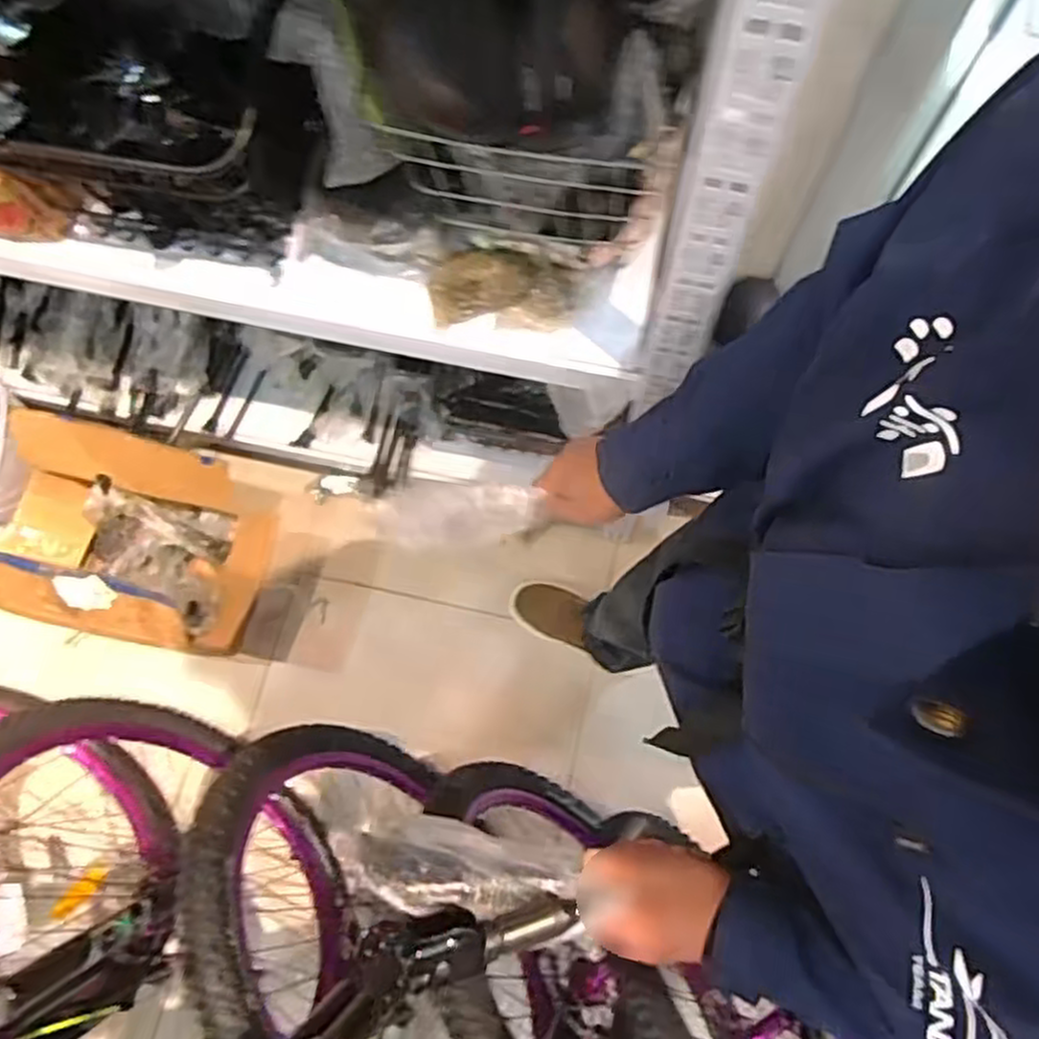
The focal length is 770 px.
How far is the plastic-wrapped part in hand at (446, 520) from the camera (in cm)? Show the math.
Edge pixels: (371, 518), (542, 511)
Physical span ~ 16.1 cm
Span in pixels = sqrt((542 - 371)**2 + (518 - 511)**2) = 171 px
Depth = focal length * physical span / span in pixels = 770 * 16.1 / 171 = 72.5 cm
